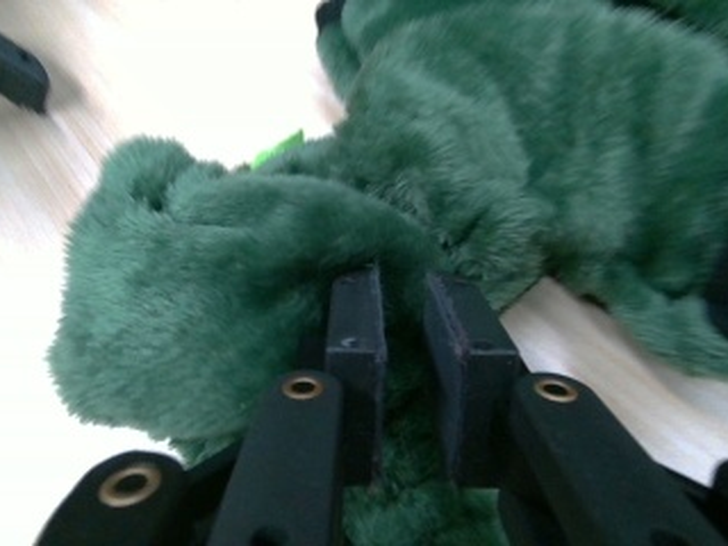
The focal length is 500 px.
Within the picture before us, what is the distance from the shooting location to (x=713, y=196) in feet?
0.397

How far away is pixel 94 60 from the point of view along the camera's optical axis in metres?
0.199

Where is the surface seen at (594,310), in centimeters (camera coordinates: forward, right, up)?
(13.6, 6.3, -1.0)

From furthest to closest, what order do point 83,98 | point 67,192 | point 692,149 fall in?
1. point 83,98
2. point 67,192
3. point 692,149

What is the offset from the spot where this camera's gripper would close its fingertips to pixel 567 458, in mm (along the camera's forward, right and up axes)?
(-56, 17, -14)

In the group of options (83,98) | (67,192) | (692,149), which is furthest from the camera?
(83,98)

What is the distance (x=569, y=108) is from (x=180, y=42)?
15.8cm

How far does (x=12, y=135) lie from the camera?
18.3cm

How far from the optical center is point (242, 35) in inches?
7.85

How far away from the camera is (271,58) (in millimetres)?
192

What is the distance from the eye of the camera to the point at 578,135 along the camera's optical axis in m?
0.118

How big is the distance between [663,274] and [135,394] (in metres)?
0.109

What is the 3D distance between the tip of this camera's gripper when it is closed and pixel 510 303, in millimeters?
37

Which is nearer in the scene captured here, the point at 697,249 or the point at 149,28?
the point at 697,249

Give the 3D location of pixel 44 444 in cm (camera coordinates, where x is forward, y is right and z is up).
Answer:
(12.8, -8.5, -4.6)

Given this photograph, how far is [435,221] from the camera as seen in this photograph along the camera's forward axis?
0.113 metres

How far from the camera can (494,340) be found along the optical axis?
0.075 meters

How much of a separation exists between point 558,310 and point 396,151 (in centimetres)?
6.2

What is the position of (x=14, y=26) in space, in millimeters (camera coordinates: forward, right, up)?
(214, -156, 110)

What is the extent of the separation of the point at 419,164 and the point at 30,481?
0.414 ft

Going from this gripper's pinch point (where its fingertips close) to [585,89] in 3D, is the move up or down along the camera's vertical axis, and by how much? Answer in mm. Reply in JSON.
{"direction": "up", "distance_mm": 51}

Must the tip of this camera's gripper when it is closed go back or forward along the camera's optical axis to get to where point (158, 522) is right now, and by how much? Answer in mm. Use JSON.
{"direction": "back", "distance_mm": 63}

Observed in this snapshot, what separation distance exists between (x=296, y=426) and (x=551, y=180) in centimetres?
8.8

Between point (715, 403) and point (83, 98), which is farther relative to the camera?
point (83, 98)

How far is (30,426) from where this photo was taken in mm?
130

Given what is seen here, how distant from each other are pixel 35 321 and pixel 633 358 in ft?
0.558

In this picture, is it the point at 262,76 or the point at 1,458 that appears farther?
the point at 262,76
